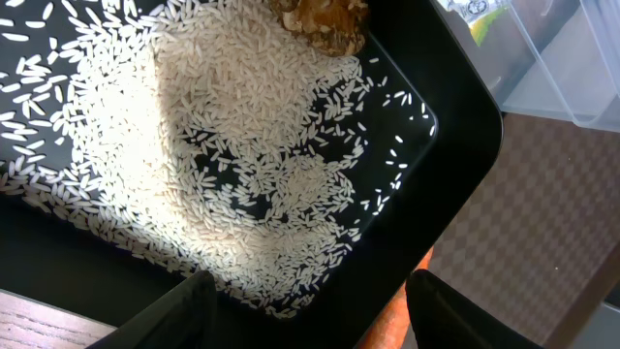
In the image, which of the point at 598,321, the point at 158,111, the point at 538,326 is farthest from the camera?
the point at 598,321

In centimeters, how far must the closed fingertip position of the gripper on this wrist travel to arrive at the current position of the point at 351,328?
10.4

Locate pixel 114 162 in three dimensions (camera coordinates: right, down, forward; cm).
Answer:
(-8.8, -0.6, 13.9)

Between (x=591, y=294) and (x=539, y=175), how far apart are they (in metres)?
0.210

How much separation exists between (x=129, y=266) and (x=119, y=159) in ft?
0.169

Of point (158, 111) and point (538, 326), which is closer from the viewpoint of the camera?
point (158, 111)

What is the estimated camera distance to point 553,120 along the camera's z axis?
0.824 feet

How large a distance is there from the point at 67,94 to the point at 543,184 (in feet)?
1.093

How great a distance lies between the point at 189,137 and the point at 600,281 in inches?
18.17

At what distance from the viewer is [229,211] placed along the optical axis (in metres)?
0.166

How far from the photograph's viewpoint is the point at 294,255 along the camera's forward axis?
0.623 ft

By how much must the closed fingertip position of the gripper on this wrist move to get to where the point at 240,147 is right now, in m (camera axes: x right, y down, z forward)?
(-0.035, -0.048, 0.064)

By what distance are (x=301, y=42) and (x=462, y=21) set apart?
78 mm

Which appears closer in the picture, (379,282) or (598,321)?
(379,282)

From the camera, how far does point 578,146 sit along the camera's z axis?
27.4 centimetres

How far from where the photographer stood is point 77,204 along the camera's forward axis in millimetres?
138

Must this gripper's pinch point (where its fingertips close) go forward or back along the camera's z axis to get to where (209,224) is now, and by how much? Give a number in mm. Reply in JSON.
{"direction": "forward", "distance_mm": 67}

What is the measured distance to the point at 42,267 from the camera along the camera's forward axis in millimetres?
117

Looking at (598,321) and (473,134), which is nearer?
(473,134)

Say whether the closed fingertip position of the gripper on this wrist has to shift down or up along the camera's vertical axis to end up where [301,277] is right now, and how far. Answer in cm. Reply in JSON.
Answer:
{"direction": "down", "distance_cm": 3.1}

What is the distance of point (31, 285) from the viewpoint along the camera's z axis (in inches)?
4.25

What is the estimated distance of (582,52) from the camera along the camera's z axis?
0.625ft

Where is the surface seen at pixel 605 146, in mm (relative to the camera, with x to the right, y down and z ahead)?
(275, -26, 291)

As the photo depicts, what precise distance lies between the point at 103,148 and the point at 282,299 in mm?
129

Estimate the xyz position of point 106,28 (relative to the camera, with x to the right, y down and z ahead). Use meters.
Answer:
(-0.083, -0.059, 0.125)

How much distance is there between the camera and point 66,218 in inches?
5.42

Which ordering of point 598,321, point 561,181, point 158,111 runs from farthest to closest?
point 598,321
point 561,181
point 158,111
